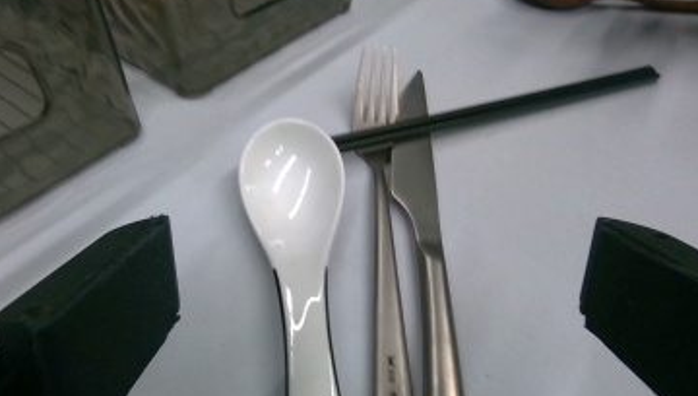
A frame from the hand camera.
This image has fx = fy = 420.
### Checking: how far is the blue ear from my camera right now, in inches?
not found

### Camera distance of the white spoon, in inches?
6.2 inches

### distance pixel (189,249) and pixel (126,290)
[inches]
3.8 inches

### 27 inches — is pixel (419,32) closer than that to the camera? Write 1 for yes and 0 for no.
1

